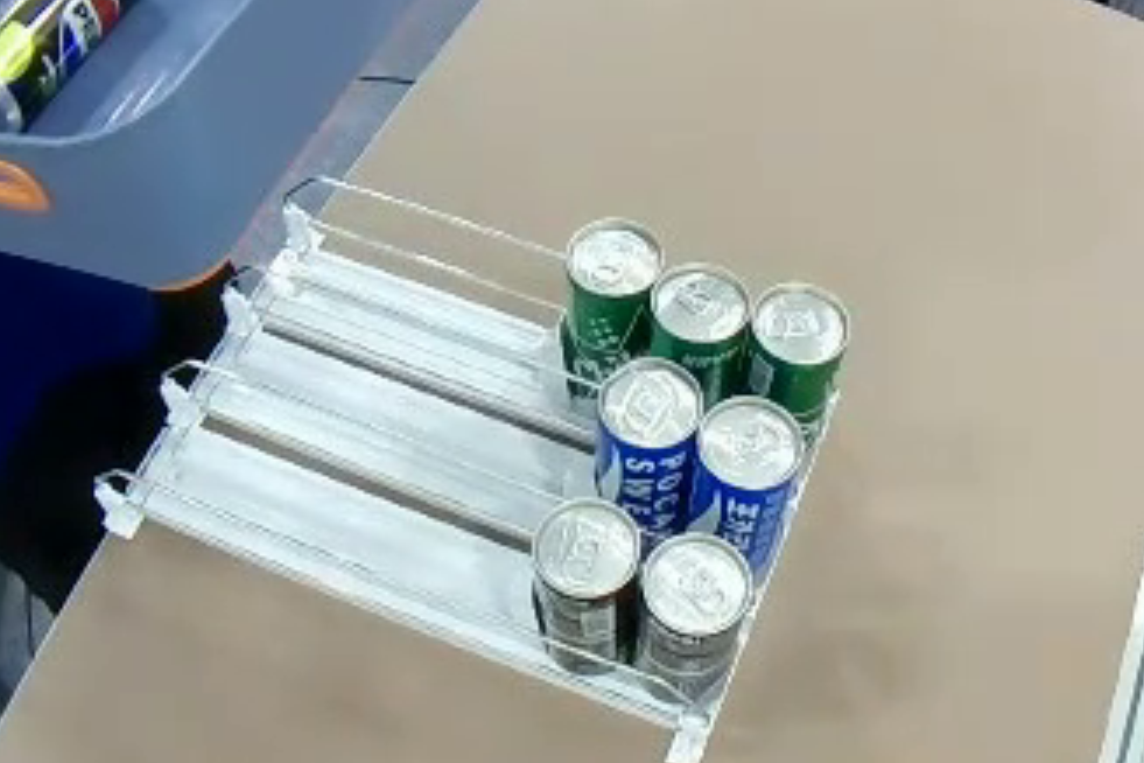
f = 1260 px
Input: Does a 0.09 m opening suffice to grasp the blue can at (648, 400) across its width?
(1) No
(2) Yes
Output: (2) Yes
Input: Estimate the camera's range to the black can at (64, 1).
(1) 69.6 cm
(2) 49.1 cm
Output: (2) 49.1 cm
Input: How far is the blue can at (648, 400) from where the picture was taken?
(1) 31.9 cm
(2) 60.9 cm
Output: (2) 60.9 cm
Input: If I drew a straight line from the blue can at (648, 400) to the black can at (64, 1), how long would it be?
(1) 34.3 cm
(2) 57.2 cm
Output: (1) 34.3 cm
